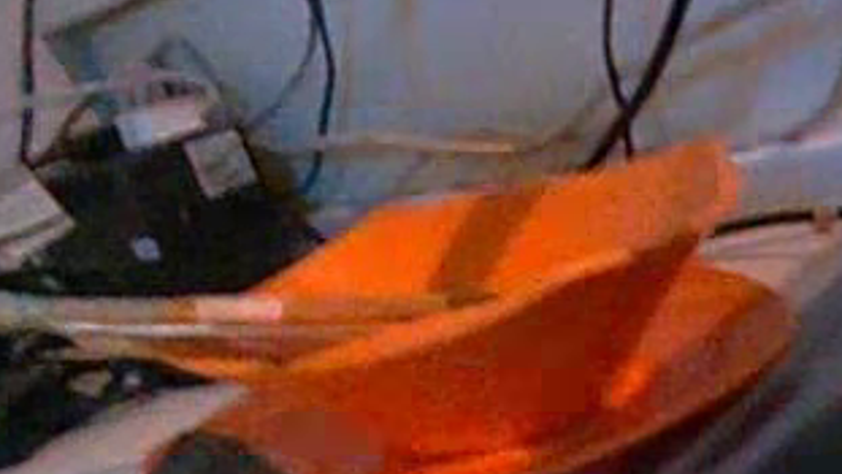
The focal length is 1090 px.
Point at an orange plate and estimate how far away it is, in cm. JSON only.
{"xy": [721, 329], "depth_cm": 35.1}
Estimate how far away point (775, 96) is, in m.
0.470
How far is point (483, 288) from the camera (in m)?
0.427
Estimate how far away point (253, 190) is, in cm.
66.6
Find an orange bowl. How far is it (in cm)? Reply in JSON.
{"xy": [564, 288], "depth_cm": 27.6}
